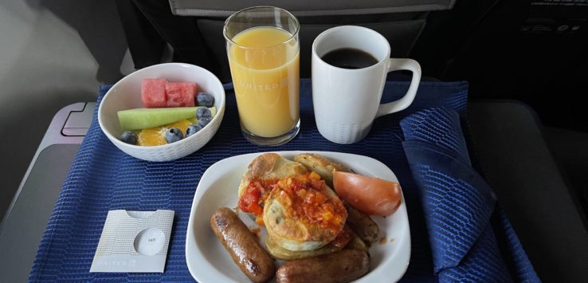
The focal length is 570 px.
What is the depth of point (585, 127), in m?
0.72
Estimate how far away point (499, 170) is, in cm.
59.7
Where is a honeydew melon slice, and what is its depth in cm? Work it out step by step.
Pixel: (154, 116)
Opposite edges: (119, 121), (216, 109)
Size in the image = √((216 − 119)² + (121 − 109)²) = 98 px
True size ≈ 9.2 cm
Depth = focal length × true size ÷ size in the image = 570 × 9.2 ÷ 98 = 53.5 cm
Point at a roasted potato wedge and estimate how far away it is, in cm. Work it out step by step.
Pixel: (297, 253)
Opposite edges: (268, 250), (340, 249)
Size in the image = √((340 − 268)² + (250 − 249)²) = 72 px
True size ≈ 5.8 cm
Depth = focal length × true size ÷ size in the image = 570 × 5.8 ÷ 72 = 45.9 cm
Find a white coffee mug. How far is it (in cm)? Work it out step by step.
Pixel: (354, 85)
Opposite edges: (338, 143), (370, 29)
Size in the image = √((370 − 338)² + (143 − 29)²) = 118 px
True size ≈ 10.4 cm
Depth = focal length × true size ÷ size in the image = 570 × 10.4 ÷ 118 = 50.2 cm
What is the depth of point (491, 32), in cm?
62.1
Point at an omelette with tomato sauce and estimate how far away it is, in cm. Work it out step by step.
Pixel: (291, 203)
Opposite edges: (247, 170), (336, 237)
Size in the image = √((336 − 247)² + (237 − 170)²) = 111 px
True size ≈ 8.9 cm
Depth = focal length × true size ÷ size in the image = 570 × 8.9 ÷ 111 = 45.7 cm
